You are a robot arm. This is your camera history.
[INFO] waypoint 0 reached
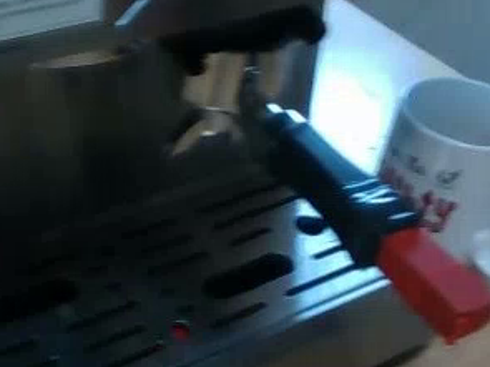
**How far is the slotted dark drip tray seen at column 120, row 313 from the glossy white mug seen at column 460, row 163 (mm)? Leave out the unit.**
223

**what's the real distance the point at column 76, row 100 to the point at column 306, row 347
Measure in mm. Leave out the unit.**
165

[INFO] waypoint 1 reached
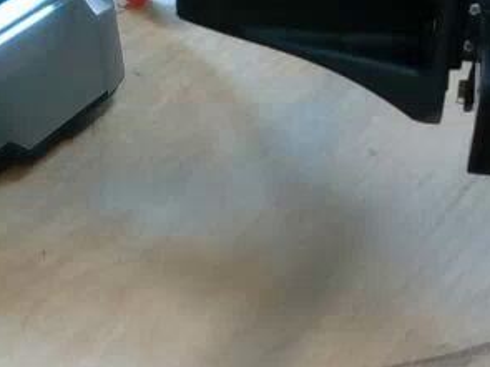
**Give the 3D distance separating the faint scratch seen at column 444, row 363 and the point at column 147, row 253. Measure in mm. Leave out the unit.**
120

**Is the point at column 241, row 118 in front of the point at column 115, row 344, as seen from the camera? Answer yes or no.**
no

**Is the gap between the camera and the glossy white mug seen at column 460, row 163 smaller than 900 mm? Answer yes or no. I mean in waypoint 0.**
yes

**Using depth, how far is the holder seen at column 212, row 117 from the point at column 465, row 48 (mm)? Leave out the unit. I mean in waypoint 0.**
1310

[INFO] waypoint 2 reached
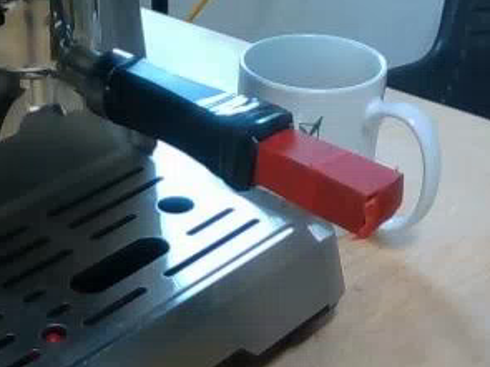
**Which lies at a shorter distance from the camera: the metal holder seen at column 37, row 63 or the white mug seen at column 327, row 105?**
metal holder

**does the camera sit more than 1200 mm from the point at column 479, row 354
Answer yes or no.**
no

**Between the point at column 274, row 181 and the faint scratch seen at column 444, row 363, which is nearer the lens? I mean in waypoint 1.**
faint scratch seen at column 444, row 363

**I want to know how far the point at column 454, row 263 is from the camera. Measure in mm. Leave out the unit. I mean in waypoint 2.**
568

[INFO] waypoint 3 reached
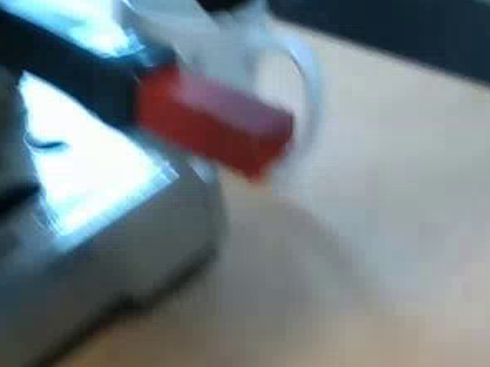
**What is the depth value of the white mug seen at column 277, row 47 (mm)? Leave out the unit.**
524

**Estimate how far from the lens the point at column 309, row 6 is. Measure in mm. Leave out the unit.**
1156

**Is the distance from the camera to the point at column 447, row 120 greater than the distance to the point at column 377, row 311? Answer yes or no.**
yes

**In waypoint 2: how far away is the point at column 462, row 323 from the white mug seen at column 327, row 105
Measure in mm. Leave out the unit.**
132

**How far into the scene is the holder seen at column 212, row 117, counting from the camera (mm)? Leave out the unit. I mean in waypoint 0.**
474

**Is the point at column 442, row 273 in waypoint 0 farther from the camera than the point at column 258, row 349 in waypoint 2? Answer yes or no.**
no

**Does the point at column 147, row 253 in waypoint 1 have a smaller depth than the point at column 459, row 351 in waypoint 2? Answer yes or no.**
yes

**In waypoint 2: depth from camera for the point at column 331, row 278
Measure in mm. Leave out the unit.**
497

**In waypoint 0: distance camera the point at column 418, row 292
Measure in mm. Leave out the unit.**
379

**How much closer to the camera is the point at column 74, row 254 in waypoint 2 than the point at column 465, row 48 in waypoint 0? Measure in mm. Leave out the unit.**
1259

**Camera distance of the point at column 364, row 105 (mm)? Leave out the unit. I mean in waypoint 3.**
647

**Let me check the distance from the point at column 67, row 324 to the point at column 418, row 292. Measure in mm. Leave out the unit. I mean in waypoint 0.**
174

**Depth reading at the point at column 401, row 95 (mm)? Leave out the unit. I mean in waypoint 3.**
662

